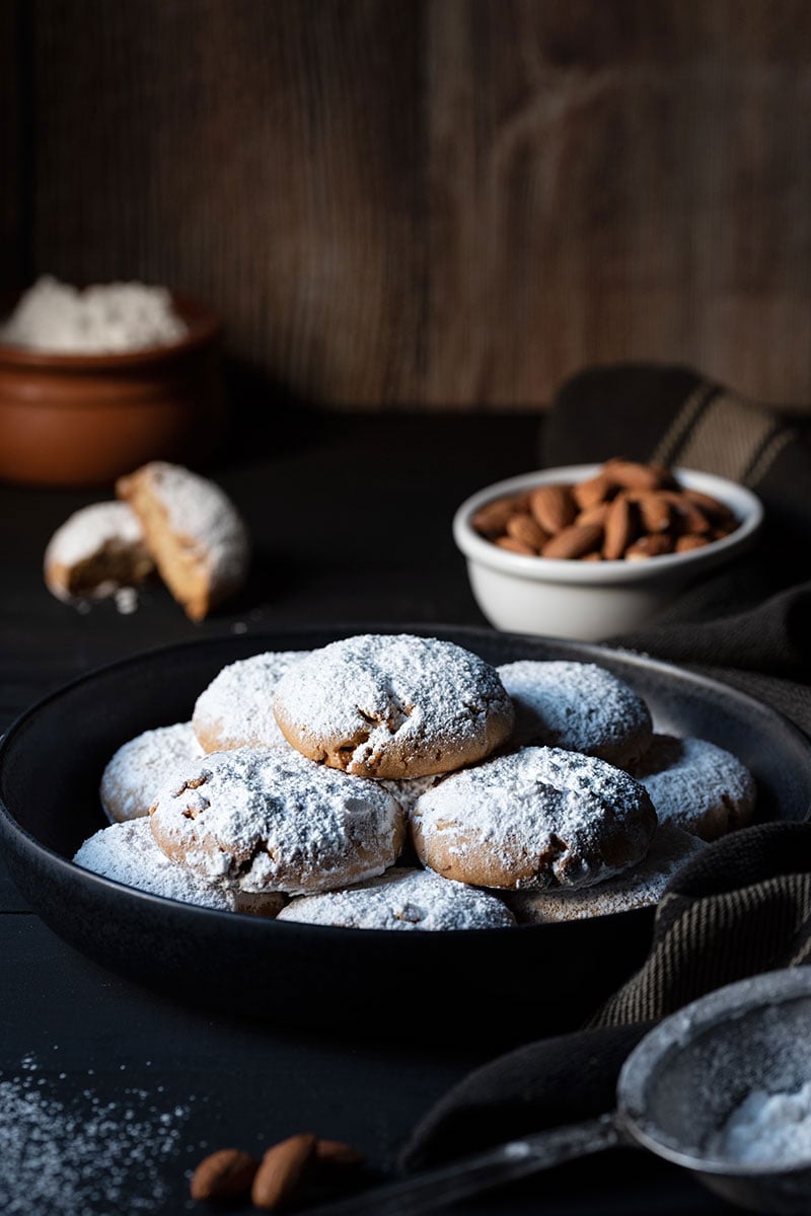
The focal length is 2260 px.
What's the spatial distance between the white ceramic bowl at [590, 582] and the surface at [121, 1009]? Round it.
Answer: About 10 inches.
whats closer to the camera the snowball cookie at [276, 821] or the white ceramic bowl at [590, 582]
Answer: The snowball cookie.
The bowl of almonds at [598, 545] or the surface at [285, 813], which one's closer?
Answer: The surface at [285, 813].
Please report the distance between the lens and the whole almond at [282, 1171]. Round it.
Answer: About 18 inches.
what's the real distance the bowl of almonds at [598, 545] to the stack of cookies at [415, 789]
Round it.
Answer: About 8 inches.
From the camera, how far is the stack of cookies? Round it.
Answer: About 21 inches.
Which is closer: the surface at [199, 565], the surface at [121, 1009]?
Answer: The surface at [121, 1009].
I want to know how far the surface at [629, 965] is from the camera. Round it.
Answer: About 20 inches.
